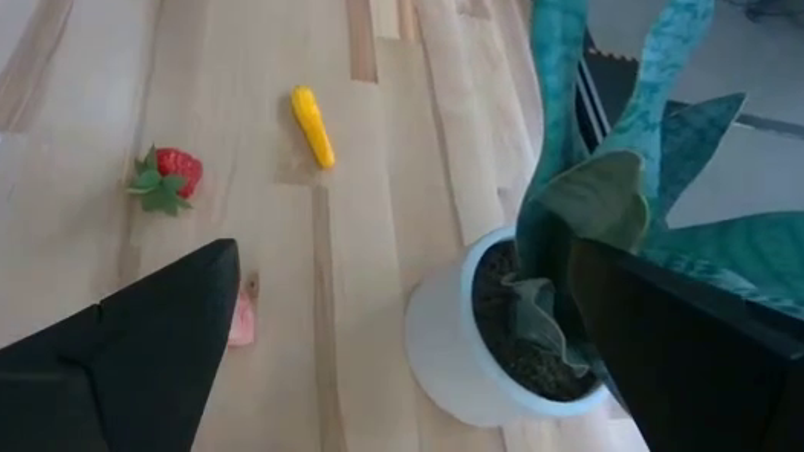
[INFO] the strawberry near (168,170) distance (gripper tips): 0.203m.
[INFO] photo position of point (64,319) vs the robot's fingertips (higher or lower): Lower.
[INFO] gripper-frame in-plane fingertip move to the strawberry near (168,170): 0.121m to the left, then 0.036m down.
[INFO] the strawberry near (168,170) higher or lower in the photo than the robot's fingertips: Higher.
